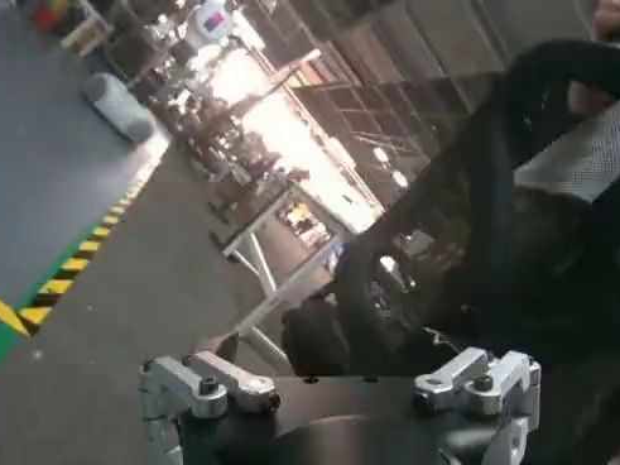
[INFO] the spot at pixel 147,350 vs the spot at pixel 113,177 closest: the spot at pixel 147,350
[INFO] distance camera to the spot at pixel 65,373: 3.1 feet
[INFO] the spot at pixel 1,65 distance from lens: 7.6 feet
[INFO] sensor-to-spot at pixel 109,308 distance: 4.3 feet
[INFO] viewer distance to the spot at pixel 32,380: 2.8 feet
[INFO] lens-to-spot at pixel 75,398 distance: 3.0 feet
